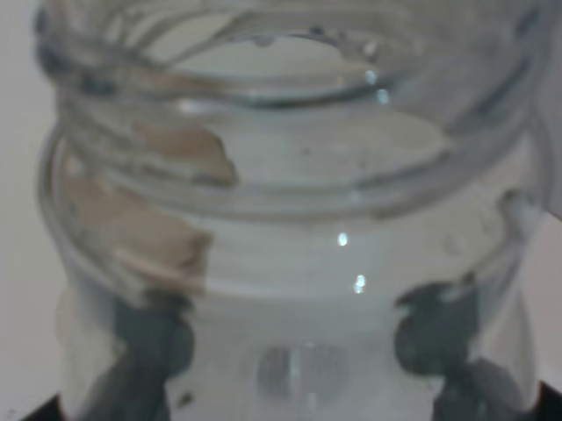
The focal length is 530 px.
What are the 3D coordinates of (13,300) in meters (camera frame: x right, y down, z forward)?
(-0.142, 0.047, 0.285)

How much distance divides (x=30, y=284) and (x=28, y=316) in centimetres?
1.8

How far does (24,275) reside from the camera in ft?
0.962

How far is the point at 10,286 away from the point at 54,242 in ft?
0.107

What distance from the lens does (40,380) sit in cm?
26.7

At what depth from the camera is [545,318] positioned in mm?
341

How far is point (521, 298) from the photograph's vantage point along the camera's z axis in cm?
34.2

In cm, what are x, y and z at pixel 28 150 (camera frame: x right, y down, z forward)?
(-15.8, -3.8, 33.6)

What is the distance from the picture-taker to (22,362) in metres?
0.269

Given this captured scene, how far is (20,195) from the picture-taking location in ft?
1.049

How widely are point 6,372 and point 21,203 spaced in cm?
10.0

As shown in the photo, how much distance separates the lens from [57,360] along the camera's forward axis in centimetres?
27.3

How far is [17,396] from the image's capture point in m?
0.259

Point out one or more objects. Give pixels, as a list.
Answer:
- bottle (290, 264)

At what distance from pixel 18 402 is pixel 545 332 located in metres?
0.300
